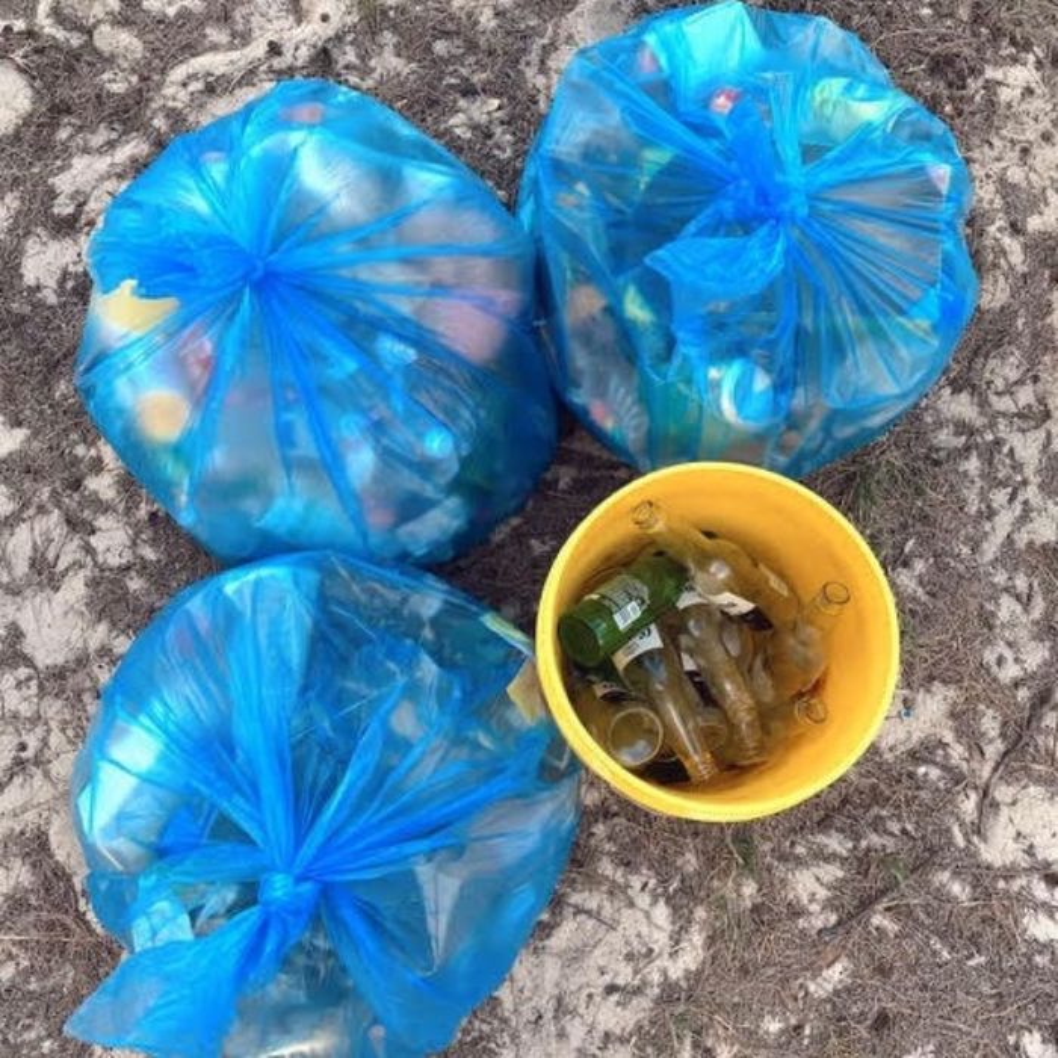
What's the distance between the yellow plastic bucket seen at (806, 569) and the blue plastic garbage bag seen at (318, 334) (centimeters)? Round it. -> 47 cm
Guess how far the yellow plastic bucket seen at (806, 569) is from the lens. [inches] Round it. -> 65 in
